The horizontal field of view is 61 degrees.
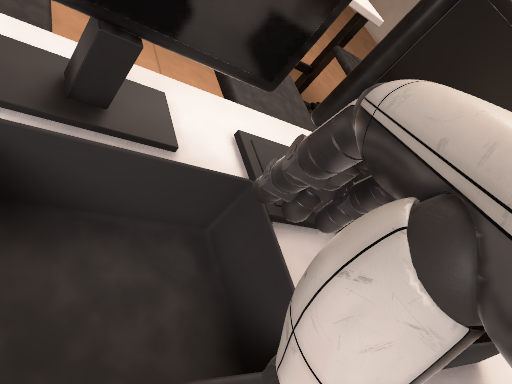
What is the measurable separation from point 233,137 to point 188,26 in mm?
262

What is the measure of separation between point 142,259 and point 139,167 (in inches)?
4.20

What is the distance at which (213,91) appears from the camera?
2.383 m

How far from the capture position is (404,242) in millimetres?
99

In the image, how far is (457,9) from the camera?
0.560 meters

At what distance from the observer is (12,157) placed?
1.203ft

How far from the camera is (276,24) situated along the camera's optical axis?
547 mm

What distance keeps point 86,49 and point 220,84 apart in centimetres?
102.5

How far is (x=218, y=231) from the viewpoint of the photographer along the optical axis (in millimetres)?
538

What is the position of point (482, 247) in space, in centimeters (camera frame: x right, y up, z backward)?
(4.7, -1.1, -8.9)

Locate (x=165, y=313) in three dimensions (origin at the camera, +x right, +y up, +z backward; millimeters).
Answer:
(-93, -125, -444)

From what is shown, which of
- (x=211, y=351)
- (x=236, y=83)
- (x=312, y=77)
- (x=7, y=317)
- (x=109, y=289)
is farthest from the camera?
(x=312, y=77)

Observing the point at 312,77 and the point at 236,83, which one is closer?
the point at 236,83

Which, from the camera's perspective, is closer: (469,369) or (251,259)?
(251,259)

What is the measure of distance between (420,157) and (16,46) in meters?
0.572

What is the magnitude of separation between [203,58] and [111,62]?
0.376 ft

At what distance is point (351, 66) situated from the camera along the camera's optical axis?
2611mm

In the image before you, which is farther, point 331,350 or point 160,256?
point 160,256

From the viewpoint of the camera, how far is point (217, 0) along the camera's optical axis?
497 mm

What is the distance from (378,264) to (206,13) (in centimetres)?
47.3

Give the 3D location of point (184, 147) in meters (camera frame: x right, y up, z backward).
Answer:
(-0.107, 0.067, -0.648)

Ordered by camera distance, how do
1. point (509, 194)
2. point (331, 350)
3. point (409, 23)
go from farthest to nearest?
point (409, 23) > point (331, 350) > point (509, 194)

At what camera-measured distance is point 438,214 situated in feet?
0.326
